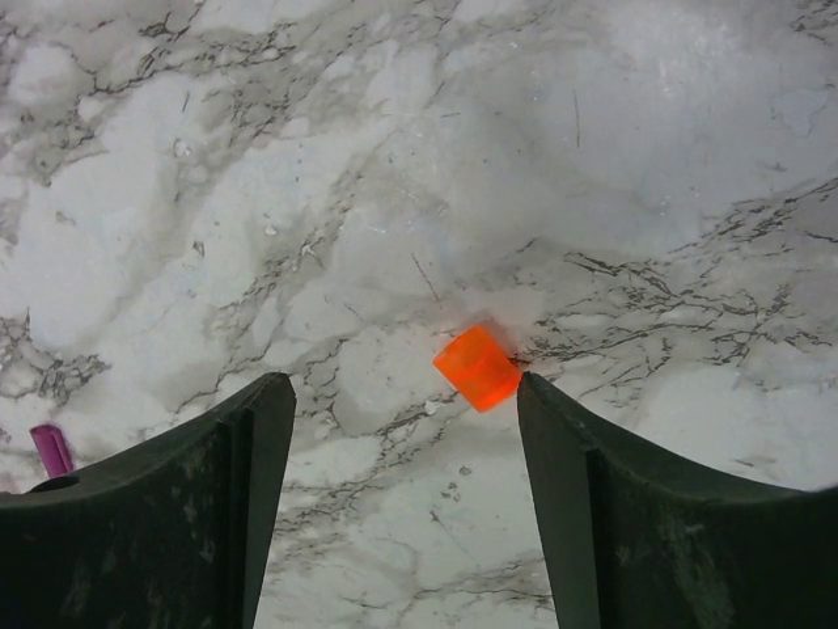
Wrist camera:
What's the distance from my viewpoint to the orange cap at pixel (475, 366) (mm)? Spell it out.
Two hundred eleven millimetres
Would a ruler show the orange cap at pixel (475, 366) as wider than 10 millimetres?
Yes
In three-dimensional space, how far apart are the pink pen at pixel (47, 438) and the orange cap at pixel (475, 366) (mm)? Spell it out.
Two hundred eighty-two millimetres
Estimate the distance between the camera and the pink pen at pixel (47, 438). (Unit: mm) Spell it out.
Three hundred sixteen millimetres
